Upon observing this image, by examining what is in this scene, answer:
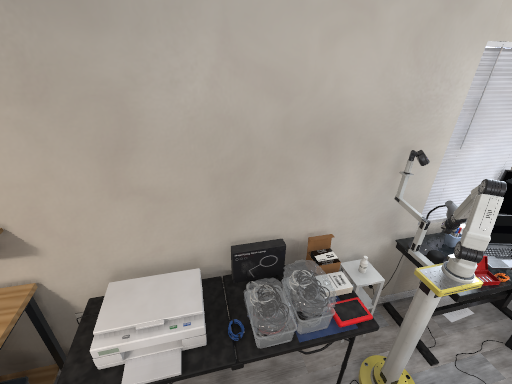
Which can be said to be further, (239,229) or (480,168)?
(480,168)

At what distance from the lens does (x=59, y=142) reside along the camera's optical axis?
3.711 ft

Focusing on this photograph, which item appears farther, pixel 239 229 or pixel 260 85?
pixel 239 229

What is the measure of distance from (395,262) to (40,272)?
8.018ft

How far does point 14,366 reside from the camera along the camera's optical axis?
65.10 inches

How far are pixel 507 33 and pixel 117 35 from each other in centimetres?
198.8

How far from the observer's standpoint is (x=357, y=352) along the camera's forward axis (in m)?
1.955

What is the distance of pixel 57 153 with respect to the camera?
45.24 inches

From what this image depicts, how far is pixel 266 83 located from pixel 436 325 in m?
2.390

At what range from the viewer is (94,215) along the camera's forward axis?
4.338ft

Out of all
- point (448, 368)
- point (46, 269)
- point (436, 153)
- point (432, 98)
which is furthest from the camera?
point (448, 368)

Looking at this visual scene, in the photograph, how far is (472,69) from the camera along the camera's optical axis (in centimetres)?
147.2

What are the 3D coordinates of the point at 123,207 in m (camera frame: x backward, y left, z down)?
(-1.341, 0.688, 0.081)

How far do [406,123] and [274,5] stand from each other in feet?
3.287

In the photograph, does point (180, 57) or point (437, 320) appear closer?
point (180, 57)

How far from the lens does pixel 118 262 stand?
1486mm

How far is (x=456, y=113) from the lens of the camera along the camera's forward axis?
1.588 metres

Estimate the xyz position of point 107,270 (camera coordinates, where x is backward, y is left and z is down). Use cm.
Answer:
(-149.3, 85.9, 45.4)

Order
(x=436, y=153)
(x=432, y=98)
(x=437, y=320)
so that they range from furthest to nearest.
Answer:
(x=437, y=320)
(x=436, y=153)
(x=432, y=98)

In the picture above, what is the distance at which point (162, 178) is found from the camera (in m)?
1.320

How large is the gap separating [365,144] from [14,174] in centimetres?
177.5

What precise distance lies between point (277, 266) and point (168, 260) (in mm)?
672

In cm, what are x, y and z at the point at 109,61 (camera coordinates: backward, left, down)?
(-104.2, 59.1, -52.7)
